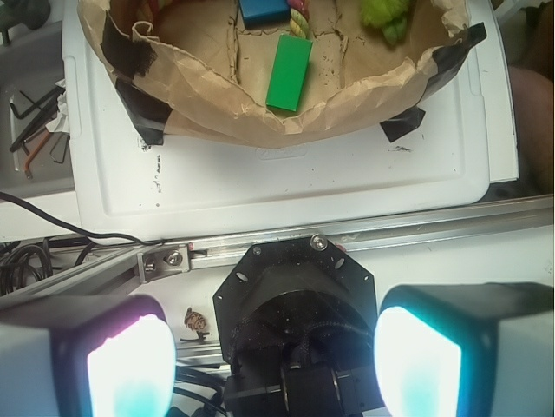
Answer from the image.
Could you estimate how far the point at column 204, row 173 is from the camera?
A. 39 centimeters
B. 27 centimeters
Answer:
B
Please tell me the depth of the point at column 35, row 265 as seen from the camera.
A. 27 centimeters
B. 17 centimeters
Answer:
A
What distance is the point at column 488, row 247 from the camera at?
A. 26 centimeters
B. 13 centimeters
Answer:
A
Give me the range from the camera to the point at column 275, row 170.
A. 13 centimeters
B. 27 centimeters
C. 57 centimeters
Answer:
B
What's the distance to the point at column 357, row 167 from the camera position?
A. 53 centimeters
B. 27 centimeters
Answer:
B
